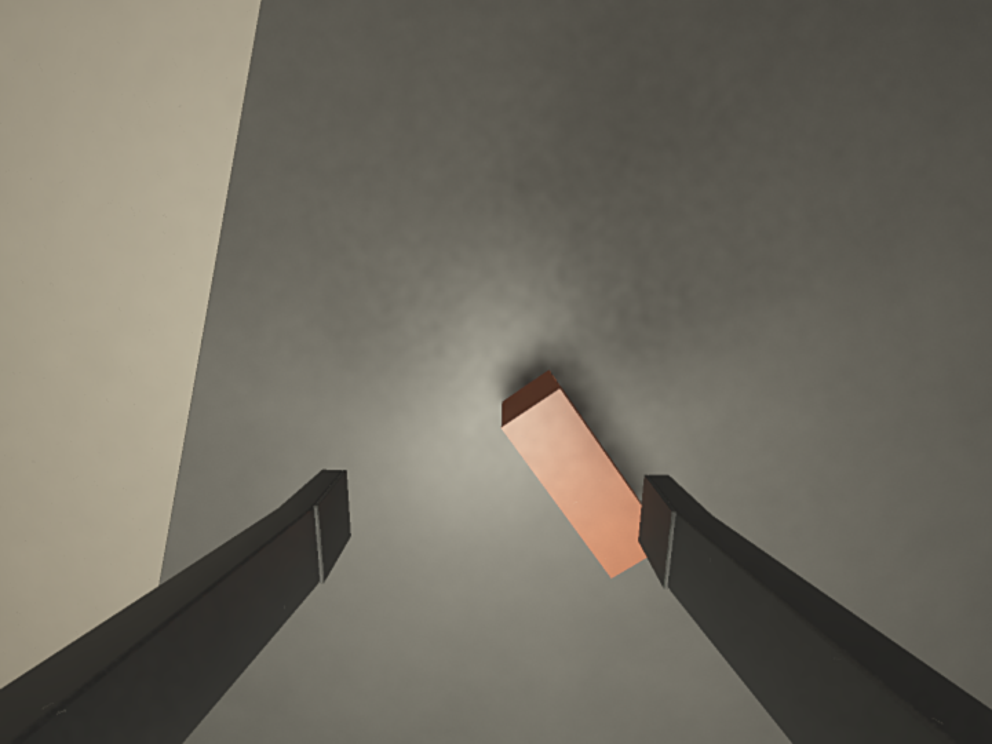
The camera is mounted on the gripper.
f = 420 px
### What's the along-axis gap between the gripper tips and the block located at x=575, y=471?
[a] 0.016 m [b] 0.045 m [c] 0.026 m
[b]

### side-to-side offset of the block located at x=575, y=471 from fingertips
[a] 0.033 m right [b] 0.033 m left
[a]

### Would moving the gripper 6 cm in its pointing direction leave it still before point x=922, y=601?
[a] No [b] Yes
[b]

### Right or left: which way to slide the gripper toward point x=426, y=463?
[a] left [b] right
[a]

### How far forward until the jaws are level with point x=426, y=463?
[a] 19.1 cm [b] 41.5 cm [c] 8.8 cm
[c]

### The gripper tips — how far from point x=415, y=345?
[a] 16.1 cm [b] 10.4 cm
[b]

